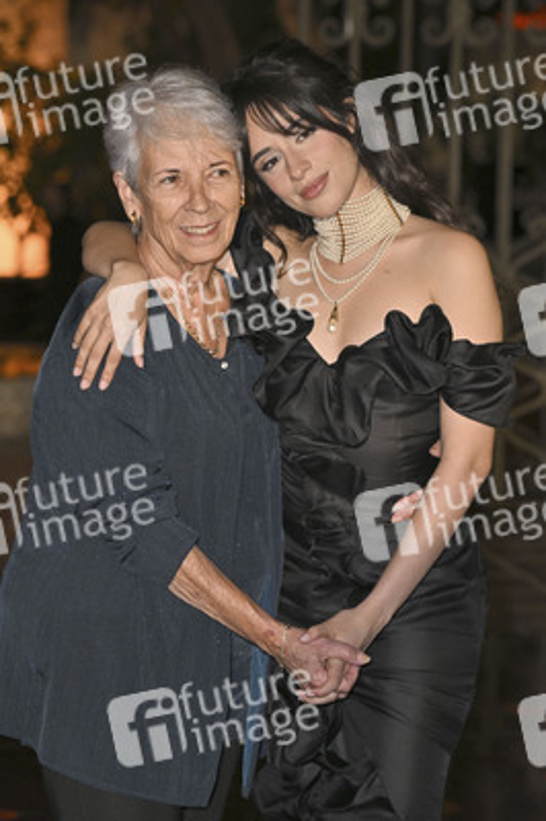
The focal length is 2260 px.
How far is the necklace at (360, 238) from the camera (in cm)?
285.0
